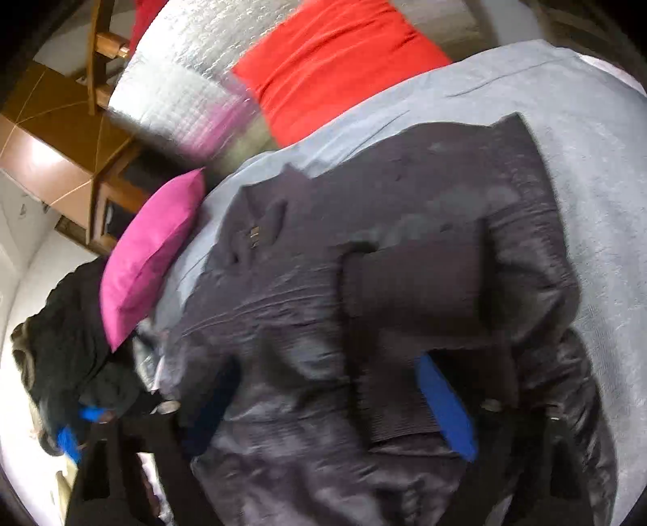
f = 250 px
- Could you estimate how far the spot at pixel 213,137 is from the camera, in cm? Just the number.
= 65.5
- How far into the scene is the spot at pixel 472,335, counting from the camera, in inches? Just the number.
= 3.6
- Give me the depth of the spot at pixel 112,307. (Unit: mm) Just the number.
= 367
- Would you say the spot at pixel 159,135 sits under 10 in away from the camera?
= No
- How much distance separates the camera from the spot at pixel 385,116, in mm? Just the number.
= 234
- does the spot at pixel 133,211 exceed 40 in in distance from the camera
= No
